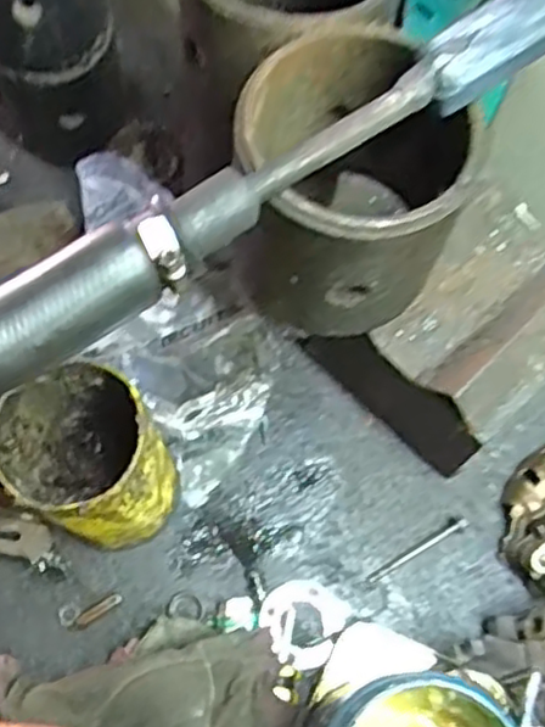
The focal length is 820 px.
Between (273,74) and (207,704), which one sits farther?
(207,704)

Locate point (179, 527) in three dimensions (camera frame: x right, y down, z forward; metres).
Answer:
(-0.055, 0.098, 0.472)

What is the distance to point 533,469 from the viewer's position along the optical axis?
1.586 feet

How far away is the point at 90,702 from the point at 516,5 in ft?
1.167

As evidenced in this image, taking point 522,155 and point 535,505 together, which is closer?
point 535,505

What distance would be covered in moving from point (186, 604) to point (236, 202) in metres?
0.260

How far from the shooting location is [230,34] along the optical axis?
33.1 centimetres

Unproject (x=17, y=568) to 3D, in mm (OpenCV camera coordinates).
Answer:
(-152, 122, 466)

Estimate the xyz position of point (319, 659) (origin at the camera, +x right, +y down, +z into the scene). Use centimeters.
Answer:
(2.6, 16.3, 43.6)

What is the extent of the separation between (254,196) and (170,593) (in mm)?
260

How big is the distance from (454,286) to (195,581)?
0.218 meters

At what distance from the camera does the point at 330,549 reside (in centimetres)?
47.0

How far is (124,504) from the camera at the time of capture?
0.386 m

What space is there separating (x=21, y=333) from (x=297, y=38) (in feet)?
0.503

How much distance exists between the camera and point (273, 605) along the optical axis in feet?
1.459

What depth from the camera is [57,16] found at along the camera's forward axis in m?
0.455

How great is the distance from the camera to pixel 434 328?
0.446 m

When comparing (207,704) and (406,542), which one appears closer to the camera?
(207,704)

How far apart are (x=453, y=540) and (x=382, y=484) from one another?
0.052 metres

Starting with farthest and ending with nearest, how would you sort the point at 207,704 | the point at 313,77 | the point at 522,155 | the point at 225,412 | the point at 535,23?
the point at 522,155 → the point at 225,412 → the point at 207,704 → the point at 313,77 → the point at 535,23

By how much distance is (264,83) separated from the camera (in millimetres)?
311

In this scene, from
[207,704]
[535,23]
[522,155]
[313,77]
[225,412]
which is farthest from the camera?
[522,155]

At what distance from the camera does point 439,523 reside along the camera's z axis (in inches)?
18.80
